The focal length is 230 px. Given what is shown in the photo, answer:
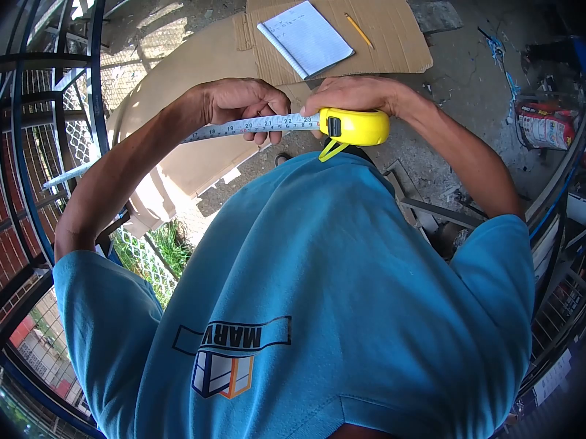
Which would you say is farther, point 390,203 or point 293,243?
point 390,203

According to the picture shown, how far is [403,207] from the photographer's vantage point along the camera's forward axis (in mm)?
1259

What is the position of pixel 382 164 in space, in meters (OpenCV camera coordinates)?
(0.540, -0.330, 1.254)

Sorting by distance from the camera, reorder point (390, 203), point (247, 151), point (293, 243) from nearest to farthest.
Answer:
point (293, 243)
point (390, 203)
point (247, 151)

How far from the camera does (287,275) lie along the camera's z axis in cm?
21.3

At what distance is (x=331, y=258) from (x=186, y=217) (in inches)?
56.15

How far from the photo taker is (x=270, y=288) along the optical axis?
20.7cm

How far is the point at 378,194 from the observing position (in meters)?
0.379

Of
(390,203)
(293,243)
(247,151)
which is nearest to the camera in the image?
(293,243)

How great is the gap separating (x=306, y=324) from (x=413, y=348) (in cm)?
9.0

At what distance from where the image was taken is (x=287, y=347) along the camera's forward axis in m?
0.148

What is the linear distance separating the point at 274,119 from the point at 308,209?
0.131m

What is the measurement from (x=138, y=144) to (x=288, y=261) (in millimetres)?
207

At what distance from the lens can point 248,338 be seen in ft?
0.530

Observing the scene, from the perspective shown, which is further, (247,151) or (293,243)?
(247,151)

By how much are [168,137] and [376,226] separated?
28.8cm

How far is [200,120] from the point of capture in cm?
23.3

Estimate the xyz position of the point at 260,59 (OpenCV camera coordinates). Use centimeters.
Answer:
(-7.8, -38.8, 43.8)

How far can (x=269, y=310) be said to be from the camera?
0.600 feet

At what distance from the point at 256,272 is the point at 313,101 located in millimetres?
200

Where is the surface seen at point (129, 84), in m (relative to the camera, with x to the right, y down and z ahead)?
(-1.109, -0.914, 1.013)

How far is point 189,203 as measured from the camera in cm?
140.6
